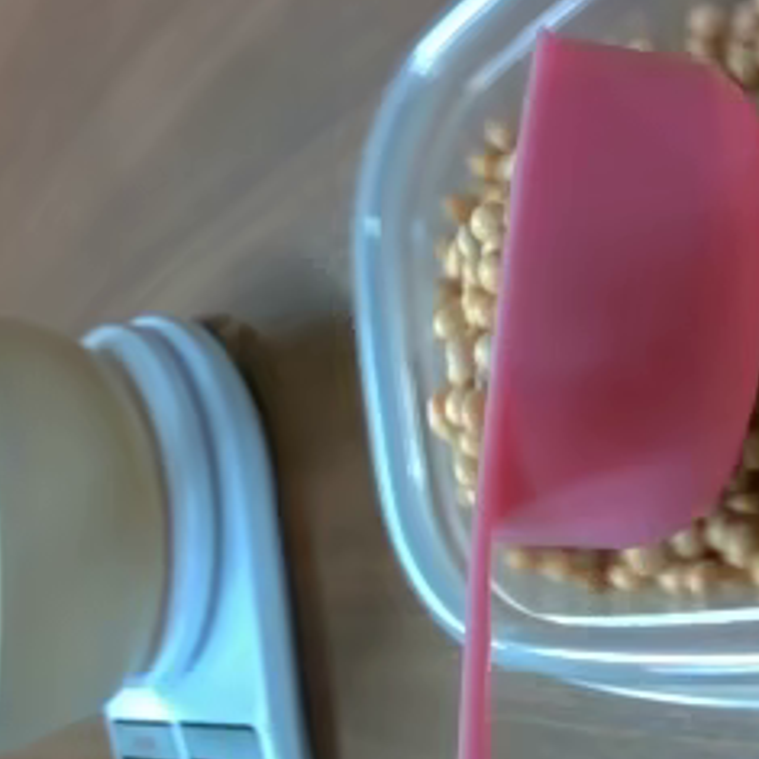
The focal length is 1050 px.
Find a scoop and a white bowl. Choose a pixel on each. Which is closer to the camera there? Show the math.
Scoop: at (637, 272), depth ~ 11.9 cm
White bowl: at (20, 515), depth ~ 31.0 cm
Compare the depths: 11.9 < 31.0
Closer: scoop
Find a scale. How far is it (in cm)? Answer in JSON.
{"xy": [208, 712], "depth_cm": 38.8}
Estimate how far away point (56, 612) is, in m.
0.324
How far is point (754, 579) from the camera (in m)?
0.169
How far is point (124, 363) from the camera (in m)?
0.378
